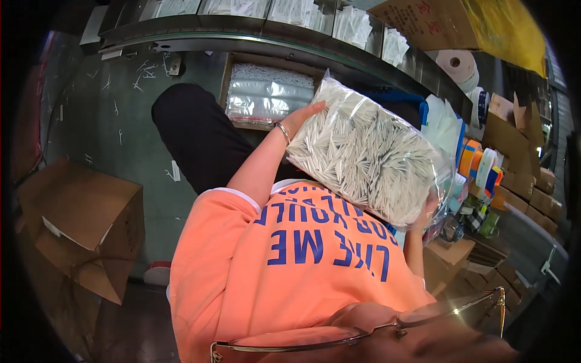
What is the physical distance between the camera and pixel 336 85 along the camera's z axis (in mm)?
343

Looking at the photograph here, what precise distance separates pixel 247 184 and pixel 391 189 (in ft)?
0.906

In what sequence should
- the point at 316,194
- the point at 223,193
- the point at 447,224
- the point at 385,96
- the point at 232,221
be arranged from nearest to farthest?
the point at 232,221, the point at 223,193, the point at 316,194, the point at 385,96, the point at 447,224

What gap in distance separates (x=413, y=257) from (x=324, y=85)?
444mm

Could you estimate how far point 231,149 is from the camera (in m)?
0.314

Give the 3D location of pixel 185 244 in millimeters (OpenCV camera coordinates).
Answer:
(-141, 86, 197)

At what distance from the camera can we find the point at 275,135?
0.366 metres

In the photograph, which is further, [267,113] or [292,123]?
[267,113]

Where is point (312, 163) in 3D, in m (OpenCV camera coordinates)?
(0.032, -0.027, 0.379)

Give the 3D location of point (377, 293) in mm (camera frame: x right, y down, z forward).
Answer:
(98, 139, 176)

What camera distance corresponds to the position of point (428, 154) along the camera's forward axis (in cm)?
30.4

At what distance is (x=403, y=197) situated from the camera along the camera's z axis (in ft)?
1.099

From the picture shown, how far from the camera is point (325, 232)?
0.710 feet

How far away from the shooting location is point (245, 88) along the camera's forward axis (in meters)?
0.591

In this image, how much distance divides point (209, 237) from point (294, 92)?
602mm

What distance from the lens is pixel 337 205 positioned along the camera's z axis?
1.076ft

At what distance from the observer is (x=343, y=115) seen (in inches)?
13.91

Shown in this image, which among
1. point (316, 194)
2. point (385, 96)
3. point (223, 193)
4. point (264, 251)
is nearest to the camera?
point (264, 251)

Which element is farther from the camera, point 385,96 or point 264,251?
point 385,96

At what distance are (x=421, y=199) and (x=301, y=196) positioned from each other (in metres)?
0.263

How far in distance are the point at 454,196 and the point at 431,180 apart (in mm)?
734

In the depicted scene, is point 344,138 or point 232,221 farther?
point 344,138

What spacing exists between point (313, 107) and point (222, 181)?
0.733 feet
